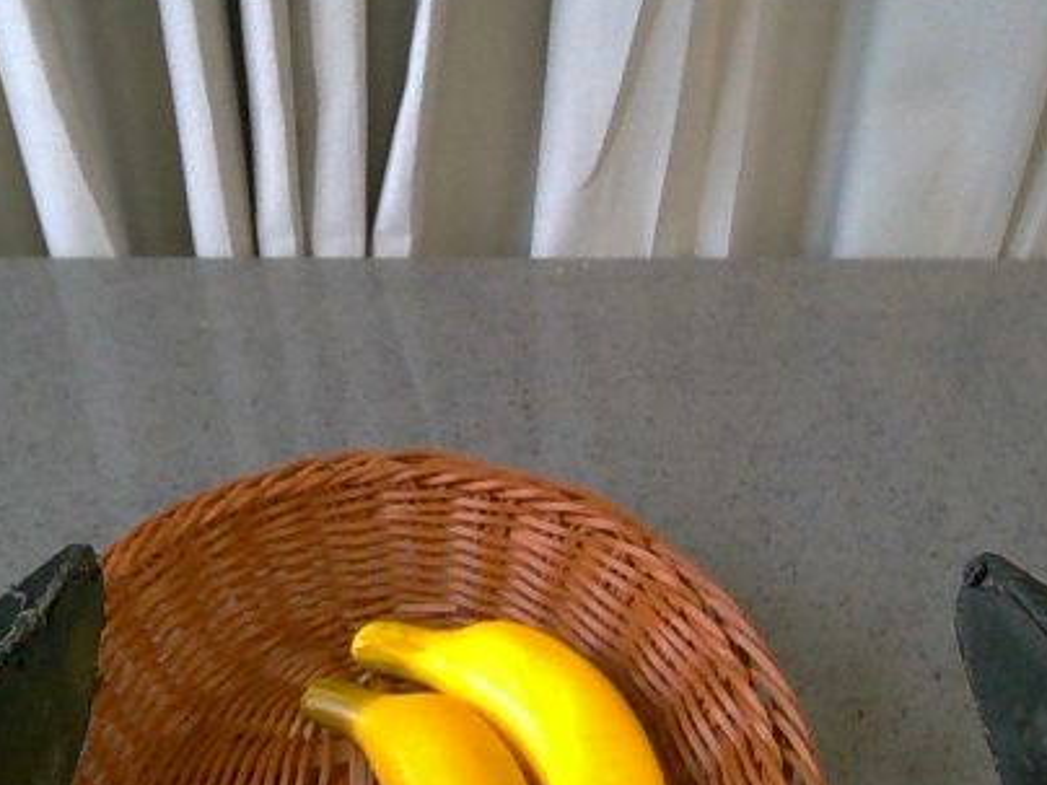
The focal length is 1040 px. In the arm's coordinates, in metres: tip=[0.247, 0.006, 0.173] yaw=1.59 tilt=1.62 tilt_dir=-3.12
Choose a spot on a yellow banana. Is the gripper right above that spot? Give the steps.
Yellow banana: pixel (558, 711)
Going straight down, the gripper lands: below the image
Offset right in the image ≈ 0.021 m
Offset up in the image ≈ 0.151 m
Image right, in the arm's axes = (cos(yaw), sin(yaw)) = (cos(1.59), sin(1.59)) = (-0.019, 1.000)
Image up, in the arm's axes = (-sin(yaw), cos(yaw)) = (-1.000, -0.019)
Move = offset right × image right + offset up × image up = 0.021 × (-0.019, 1.000) + 0.151 × (-1.000, -0.019) = (-0.151, 0.018) m
New position = tip + move = (0.247, 0.006) + (-0.151, 0.018) = (0.096, 0.024) m
Length of the move = √((-0.151)² + 0.018²) = 0.152 m
Lined up (within 0.02 m)? 0.152 ≥ 0.02, so no
